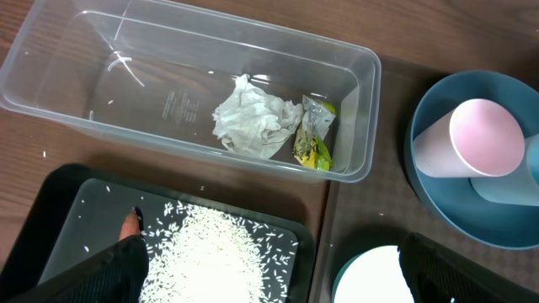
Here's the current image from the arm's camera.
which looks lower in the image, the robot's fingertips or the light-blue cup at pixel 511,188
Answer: The robot's fingertips
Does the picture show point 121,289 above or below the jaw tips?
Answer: Below
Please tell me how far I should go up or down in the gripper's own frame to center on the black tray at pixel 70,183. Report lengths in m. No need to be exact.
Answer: Down 0.08 meters
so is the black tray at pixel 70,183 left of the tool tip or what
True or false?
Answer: True
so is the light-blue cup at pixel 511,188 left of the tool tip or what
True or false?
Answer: False
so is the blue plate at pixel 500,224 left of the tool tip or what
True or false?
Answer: False
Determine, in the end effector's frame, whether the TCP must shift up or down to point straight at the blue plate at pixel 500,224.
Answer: Down
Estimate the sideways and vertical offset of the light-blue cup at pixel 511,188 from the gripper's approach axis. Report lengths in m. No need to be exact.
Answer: Right 0.25 meters, then down 0.08 meters
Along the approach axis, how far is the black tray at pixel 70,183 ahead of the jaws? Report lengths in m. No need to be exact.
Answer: ~0.17 meters
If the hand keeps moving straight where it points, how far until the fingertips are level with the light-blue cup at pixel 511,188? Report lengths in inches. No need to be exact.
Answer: ~6 inches
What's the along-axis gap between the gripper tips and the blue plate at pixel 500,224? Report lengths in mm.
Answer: ~174 millimeters
